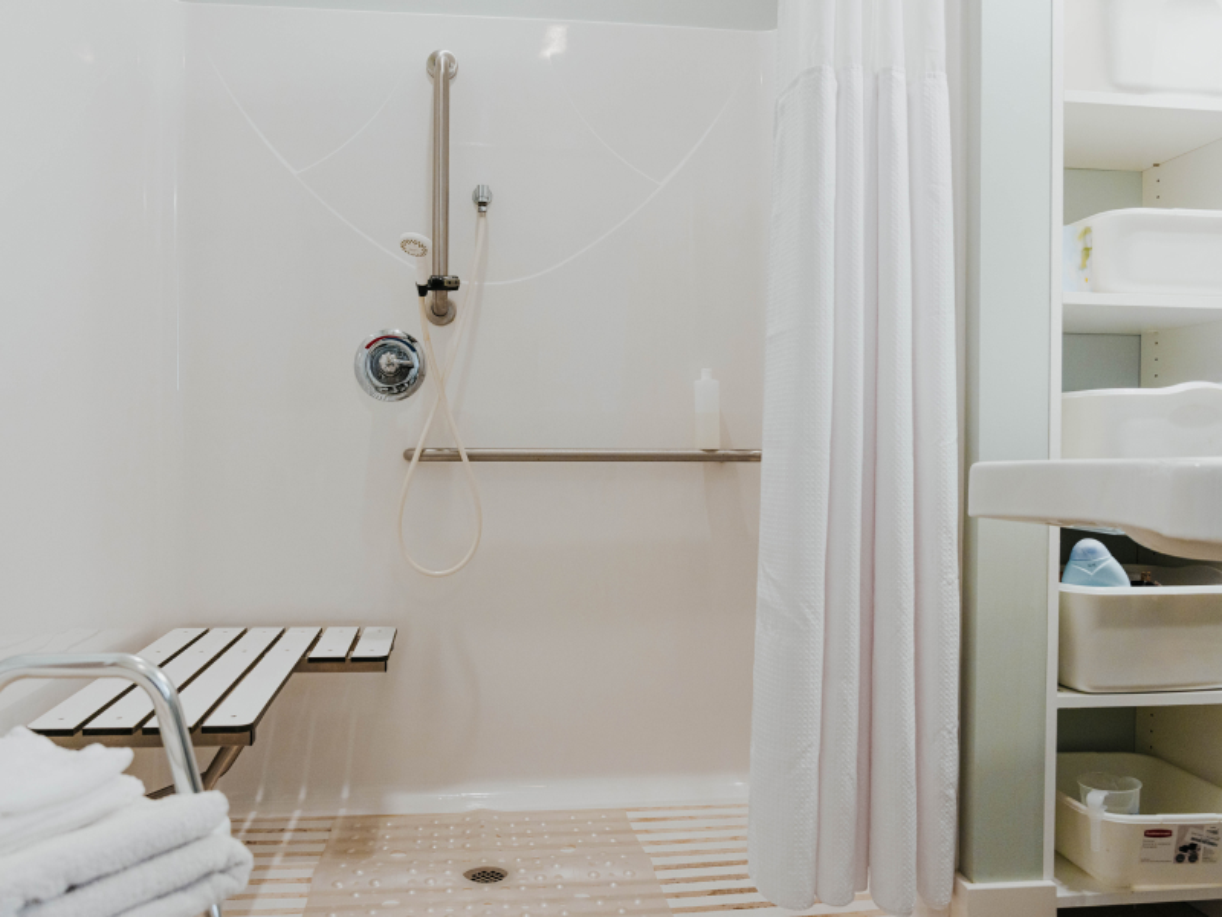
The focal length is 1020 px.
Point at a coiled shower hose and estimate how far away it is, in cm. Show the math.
Location: (448, 414)
Endpoints: (433, 573), (481, 213)
Apparent size = √((481 − 433)² + (573 − 213)²) = 363 px
Real size ≈ 88.0 cm
Distance from the camera = focal length × real size / apparent size = 1020 × 88.0 / 363 = 247.3 cm
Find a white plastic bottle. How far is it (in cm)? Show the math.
Location: (707, 411)
Endpoints: (707, 370), (709, 448)
Apparent size = √((709 − 707)² + (448 − 370)²) = 78 px
Real size ≈ 19.4 cm
Distance from the camera = focal length × real size / apparent size = 1020 × 19.4 / 78 = 253.7 cm
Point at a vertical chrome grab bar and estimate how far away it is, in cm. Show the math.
Location: (440, 176)
Endpoints: (440, 51), (440, 323)
Apparent size = 323 − 51 = 272 px
Real size ≈ 66.2 cm
Distance from the camera = focal length × real size / apparent size = 1020 × 66.2 / 272 = 248.2 cm
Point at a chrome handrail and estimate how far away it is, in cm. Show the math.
Location: (590, 453)
Endpoints: (404, 453), (761, 453)
Apparent size = 761 − 404 = 357 px
Real size ≈ 89.1 cm
Distance from the camera = focal length × real size / apparent size = 1020 × 89.1 / 357 = 254.6 cm
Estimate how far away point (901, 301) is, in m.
1.915
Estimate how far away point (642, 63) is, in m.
2.631
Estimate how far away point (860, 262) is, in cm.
192.0
